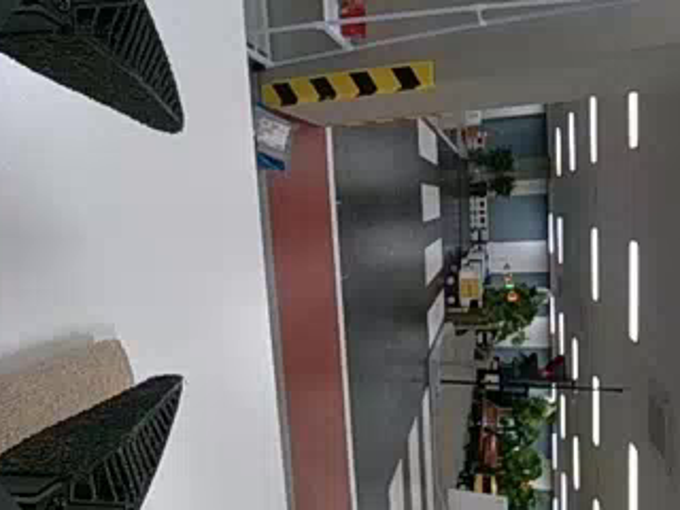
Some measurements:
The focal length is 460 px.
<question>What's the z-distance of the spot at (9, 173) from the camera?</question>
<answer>10.2 inches</answer>
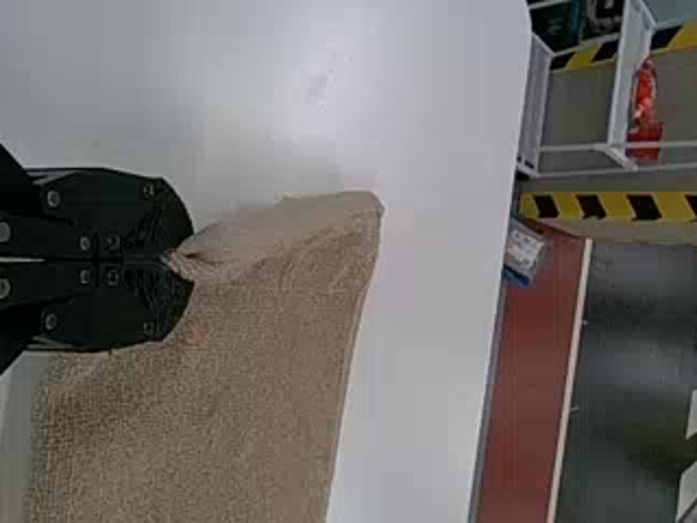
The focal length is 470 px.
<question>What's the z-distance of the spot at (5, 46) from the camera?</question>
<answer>7.0 inches</answer>
